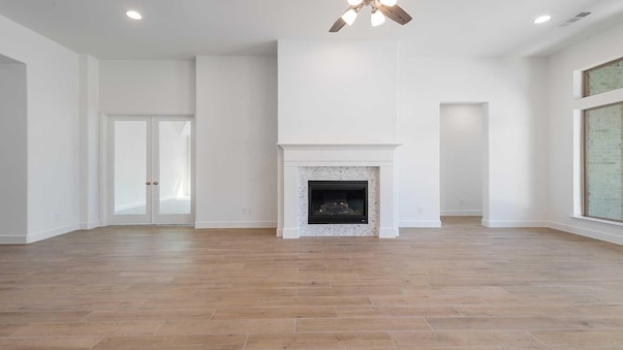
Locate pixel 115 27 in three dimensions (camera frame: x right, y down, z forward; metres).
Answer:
(-2.90, -2.18, 4.28)

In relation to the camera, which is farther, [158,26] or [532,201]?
[532,201]

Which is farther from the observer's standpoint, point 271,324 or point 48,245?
point 48,245

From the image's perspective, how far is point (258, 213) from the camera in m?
5.53

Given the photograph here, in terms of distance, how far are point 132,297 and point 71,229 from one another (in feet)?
12.7

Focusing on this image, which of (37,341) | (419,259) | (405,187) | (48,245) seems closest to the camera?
(37,341)

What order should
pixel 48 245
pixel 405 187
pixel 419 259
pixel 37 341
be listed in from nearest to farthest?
pixel 37 341 → pixel 419 259 → pixel 48 245 → pixel 405 187

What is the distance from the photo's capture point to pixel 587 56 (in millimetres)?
4809

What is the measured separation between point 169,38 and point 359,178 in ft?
12.4

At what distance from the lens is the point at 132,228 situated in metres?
5.43

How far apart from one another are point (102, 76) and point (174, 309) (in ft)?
17.6

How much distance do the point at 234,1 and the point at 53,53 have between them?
3.49 metres

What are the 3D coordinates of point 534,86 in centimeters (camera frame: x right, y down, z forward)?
(419, -167, 560)

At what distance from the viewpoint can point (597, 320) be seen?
214 cm

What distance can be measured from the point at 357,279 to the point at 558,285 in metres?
1.83

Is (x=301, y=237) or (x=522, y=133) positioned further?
(x=522, y=133)

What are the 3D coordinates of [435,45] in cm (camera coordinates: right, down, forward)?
(210, -219, 502)

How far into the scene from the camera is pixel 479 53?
5.36 metres

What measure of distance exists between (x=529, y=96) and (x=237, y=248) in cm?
590

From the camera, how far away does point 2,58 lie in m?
4.07

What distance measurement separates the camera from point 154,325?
2.04m

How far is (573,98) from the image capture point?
5059 millimetres

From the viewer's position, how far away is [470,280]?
9.50 ft
